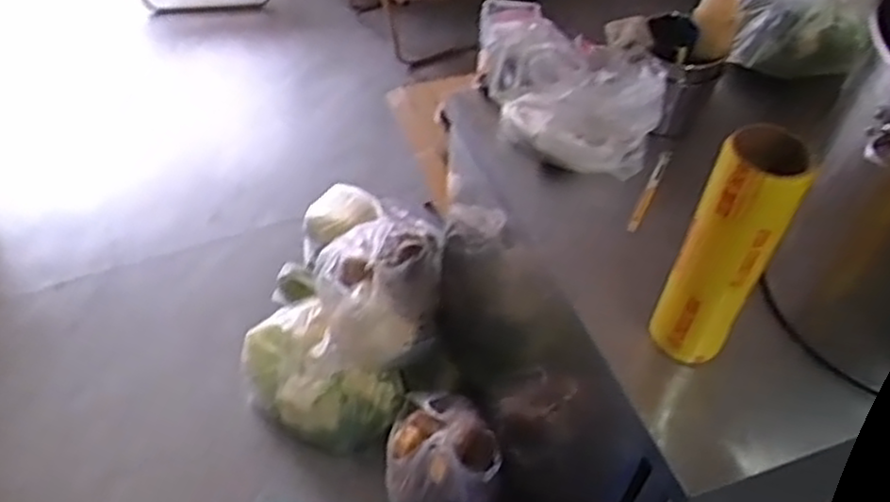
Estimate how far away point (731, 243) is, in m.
0.825
